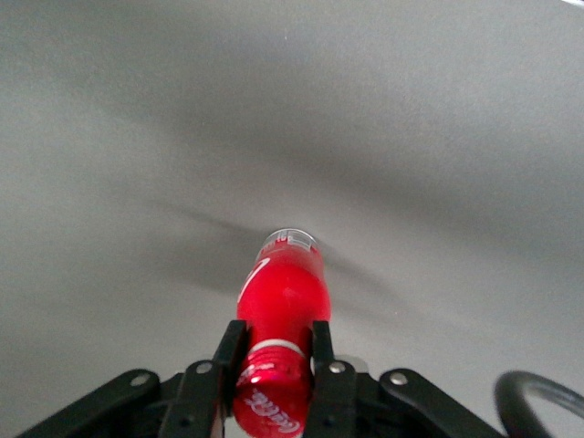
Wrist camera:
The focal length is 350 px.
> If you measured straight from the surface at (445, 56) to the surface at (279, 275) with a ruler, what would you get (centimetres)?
22.1 centimetres
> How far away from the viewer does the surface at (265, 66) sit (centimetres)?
27.0 centimetres
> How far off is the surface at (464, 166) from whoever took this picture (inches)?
11.2 inches
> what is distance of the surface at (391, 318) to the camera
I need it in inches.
12.0 inches
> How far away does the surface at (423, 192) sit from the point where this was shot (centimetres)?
28.7 centimetres
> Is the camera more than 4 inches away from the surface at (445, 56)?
yes
